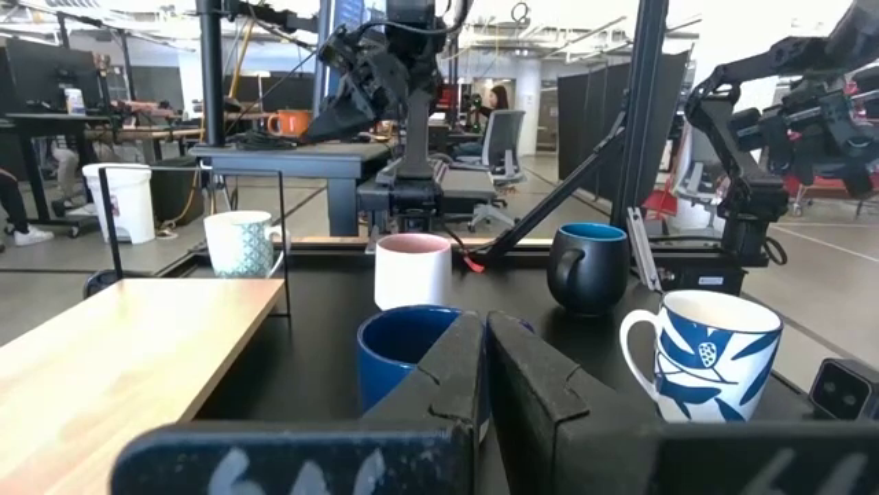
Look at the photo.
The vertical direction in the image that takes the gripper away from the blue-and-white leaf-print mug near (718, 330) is up.
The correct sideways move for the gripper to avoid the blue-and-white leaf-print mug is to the left.
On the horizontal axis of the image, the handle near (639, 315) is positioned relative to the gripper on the right.
